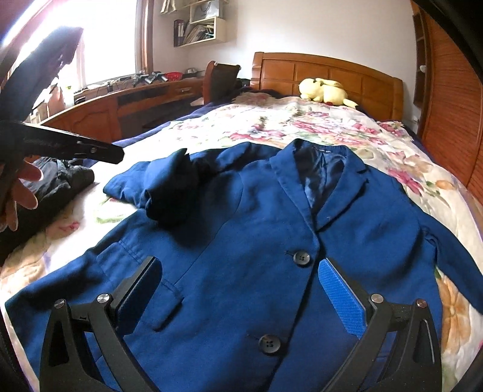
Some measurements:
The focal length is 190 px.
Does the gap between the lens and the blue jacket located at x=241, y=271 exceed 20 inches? No
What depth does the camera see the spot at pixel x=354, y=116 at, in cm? 98.2 centimetres
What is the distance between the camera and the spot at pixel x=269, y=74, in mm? 1429 millimetres
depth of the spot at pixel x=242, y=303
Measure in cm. 16.1 centimetres
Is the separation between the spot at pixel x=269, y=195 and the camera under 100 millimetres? No
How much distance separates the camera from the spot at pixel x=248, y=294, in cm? 16.9 centimetres
